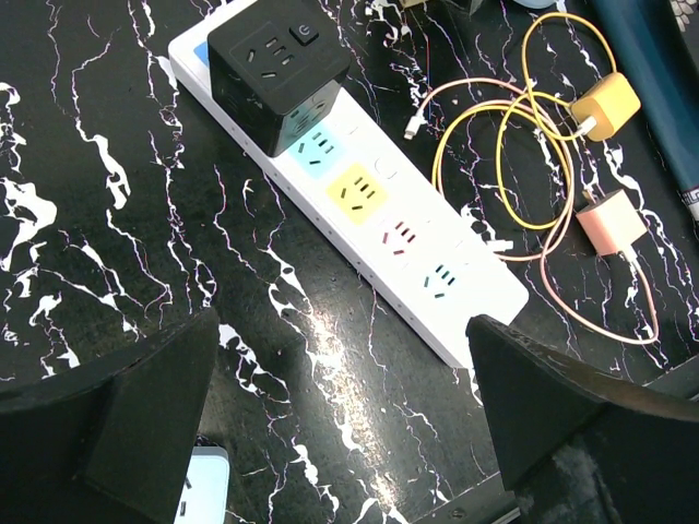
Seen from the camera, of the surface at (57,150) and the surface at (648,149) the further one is the surface at (648,149).
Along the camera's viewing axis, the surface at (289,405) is twenty-nine centimetres out.
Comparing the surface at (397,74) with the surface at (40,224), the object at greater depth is the surface at (397,74).
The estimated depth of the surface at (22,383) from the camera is twenty-five centimetres.
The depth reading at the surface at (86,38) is twenty-nine centimetres.
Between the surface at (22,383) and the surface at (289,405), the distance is sixteen centimetres.
